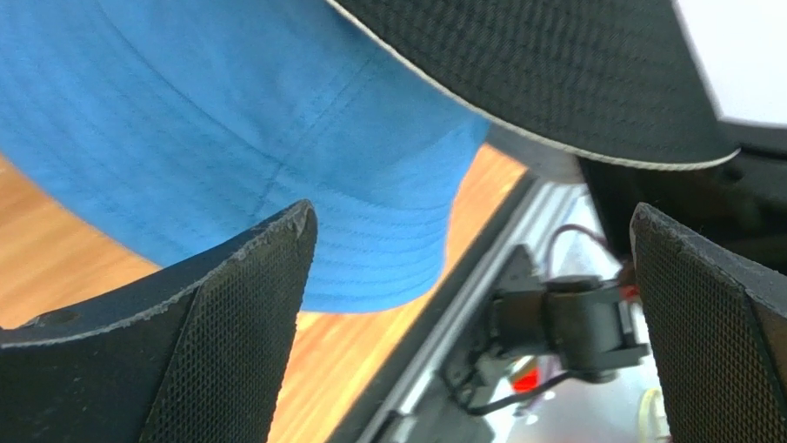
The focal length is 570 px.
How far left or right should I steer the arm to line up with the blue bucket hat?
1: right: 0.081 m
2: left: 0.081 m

2

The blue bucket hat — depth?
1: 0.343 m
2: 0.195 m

2

